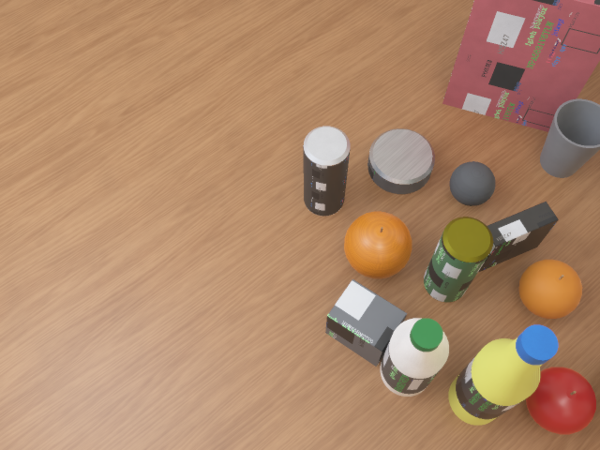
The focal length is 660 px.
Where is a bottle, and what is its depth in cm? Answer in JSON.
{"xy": [413, 356], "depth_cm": 64.7}
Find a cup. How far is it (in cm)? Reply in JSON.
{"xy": [577, 129], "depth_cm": 85.9}
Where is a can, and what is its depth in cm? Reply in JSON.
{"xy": [325, 170], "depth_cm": 74.5}
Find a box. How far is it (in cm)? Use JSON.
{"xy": [364, 322], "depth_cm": 72.3}
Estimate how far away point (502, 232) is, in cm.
75.4
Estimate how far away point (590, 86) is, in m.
0.94
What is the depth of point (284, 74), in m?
0.95
